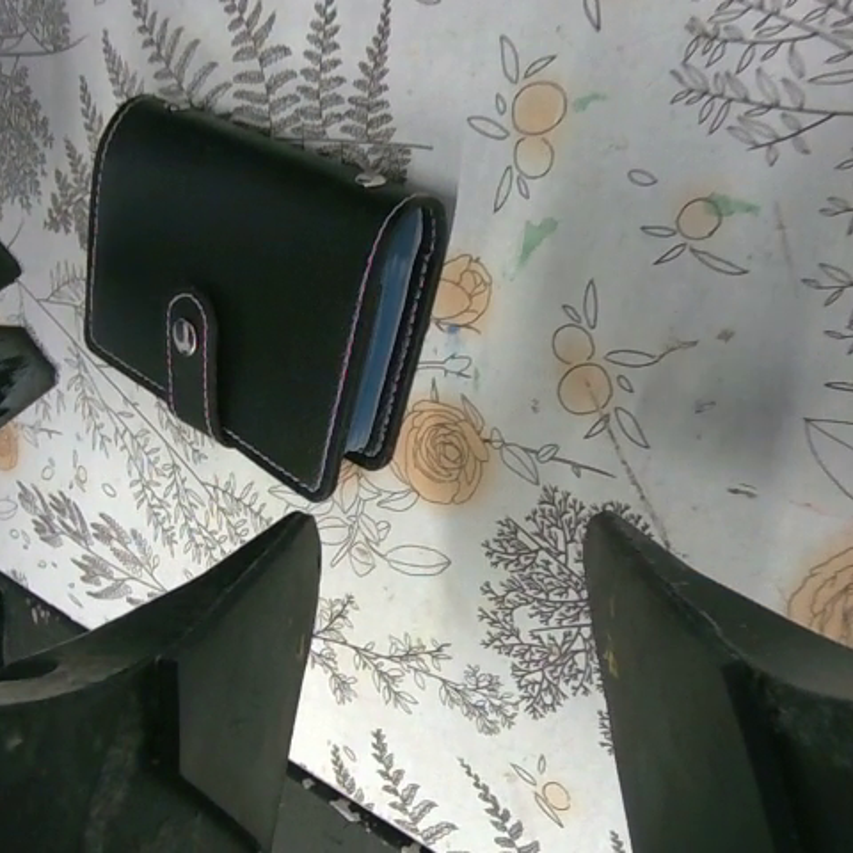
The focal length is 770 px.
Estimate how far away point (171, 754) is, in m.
0.074
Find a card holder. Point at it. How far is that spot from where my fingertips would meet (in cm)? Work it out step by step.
Where the fingertips would meet: at (451, 530), depth ≈ 14.9 cm
Card holder: at (262, 249), depth ≈ 18.4 cm
Ahead = object depth − fingertip depth = 18.4 − 14.9 = 3.5 cm
Right of the fingertips ≈ -4.5 cm
Down from the fingertips ≈ -6.3 cm
Total distance = √(ahead² + right² + down²) = √(3.5² + (-4.5)² + (-6.3)²) = 8.5 cm
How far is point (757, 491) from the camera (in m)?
0.152
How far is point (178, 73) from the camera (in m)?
0.221
